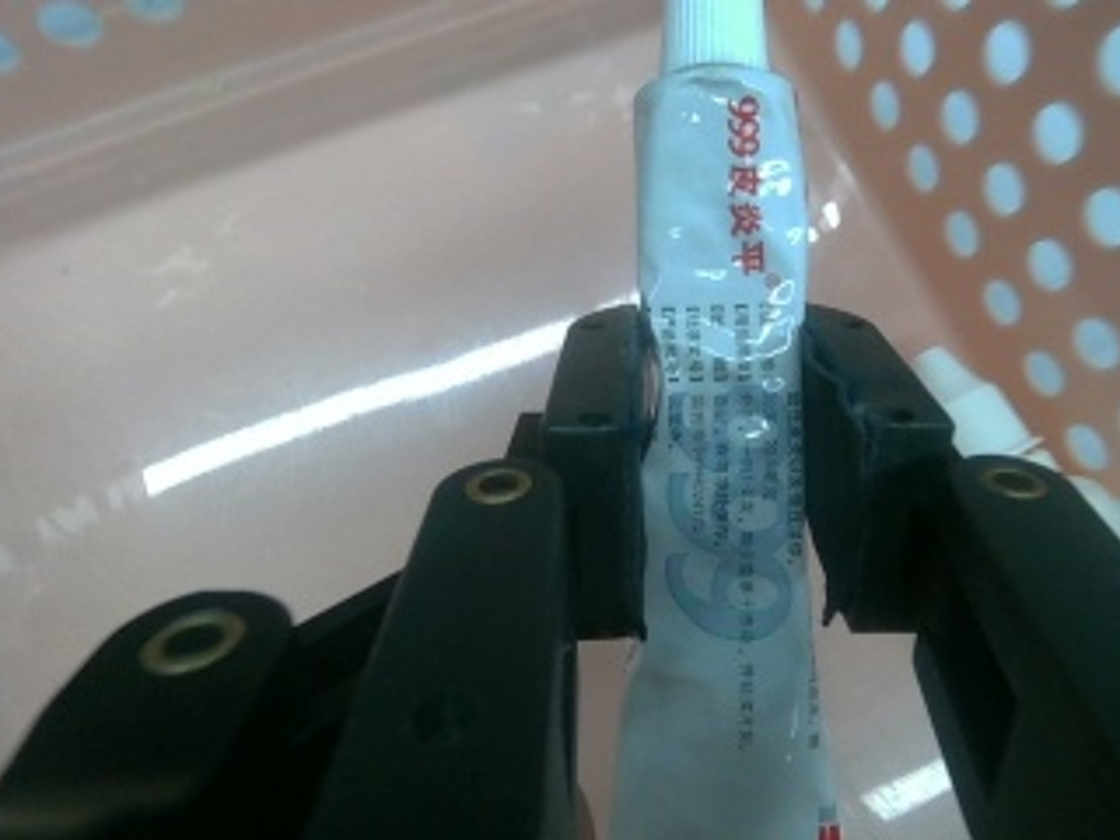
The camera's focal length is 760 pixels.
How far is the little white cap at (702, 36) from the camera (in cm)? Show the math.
True size ≈ 1.2 cm
Edges: (666, 36), (764, 36)
Size in the image = 764 - 666 = 98 px
Depth = focal length × true size / size in the image = 760 × 1.2 / 98 = 9.3 cm
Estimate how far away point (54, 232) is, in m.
0.152
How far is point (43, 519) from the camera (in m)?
0.141
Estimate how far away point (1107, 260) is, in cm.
11.4
